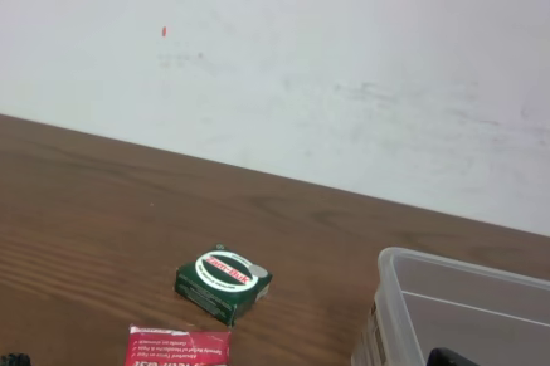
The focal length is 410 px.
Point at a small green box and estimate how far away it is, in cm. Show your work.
Location: (220, 282)
Opposite edges: (192, 261), (253, 301)
Apparent size = √((253 - 192)² + (301 - 261)²) = 73 px
True size ≈ 6.2 cm
Distance = focal length · true size / apparent size = 410 · 6.2 / 73 = 34.8 cm
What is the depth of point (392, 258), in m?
0.285
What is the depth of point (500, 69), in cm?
49.8
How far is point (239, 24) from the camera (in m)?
0.525
